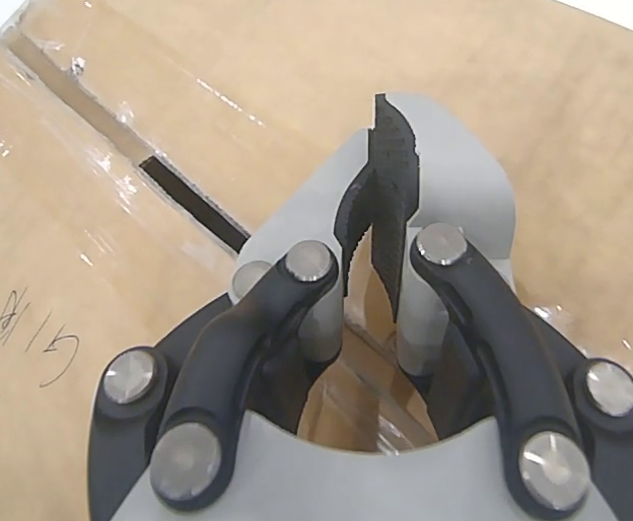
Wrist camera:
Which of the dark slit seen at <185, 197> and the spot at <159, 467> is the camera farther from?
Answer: the dark slit seen at <185, 197>
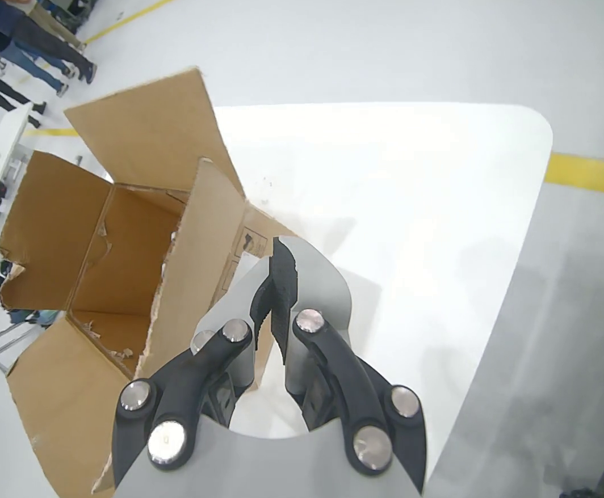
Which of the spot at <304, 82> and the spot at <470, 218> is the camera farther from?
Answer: the spot at <304, 82>
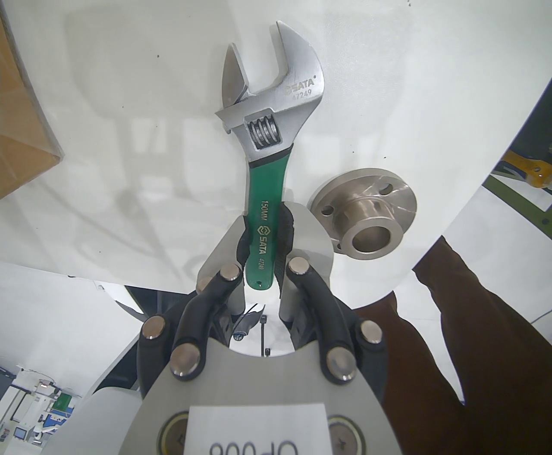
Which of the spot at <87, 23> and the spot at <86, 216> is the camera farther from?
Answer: the spot at <86, 216>
